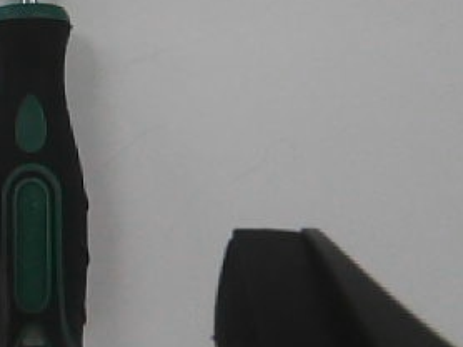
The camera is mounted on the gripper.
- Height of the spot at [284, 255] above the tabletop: 15 centimeters
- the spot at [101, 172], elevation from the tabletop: 0 centimeters
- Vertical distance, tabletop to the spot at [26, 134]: 3 centimeters
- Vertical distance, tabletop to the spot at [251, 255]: 15 centimeters
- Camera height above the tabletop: 26 centimeters
